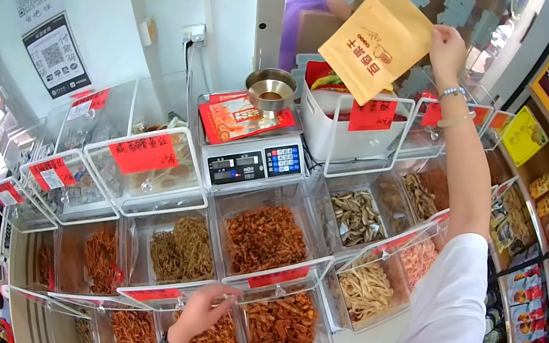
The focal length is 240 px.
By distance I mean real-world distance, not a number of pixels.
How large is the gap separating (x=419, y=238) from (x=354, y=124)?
68.5cm

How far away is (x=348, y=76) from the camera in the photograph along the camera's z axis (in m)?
0.507

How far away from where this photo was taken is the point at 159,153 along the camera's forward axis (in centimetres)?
51.0

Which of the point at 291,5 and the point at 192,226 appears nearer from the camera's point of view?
the point at 192,226

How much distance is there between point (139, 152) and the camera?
1.618ft

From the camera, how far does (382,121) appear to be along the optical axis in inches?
26.22

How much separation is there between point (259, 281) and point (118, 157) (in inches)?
18.28

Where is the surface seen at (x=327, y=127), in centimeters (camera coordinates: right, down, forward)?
(15.1, -12.7, 66.9)

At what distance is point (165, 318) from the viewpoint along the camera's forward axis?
655mm

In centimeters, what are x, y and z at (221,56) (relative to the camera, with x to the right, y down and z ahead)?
(-20.2, -43.9, 82.0)

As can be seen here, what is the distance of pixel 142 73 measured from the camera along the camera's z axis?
642mm

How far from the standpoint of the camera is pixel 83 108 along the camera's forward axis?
0.561 m

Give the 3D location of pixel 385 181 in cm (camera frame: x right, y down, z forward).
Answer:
(48.4, 4.3, 96.9)

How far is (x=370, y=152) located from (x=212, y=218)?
23.48 inches

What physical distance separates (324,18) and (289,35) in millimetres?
203

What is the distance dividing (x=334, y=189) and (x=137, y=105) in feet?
2.799

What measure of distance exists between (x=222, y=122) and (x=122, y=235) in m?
0.482

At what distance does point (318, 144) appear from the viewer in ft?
2.498

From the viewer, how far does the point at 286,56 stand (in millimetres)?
1157

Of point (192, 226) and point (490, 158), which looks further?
point (490, 158)
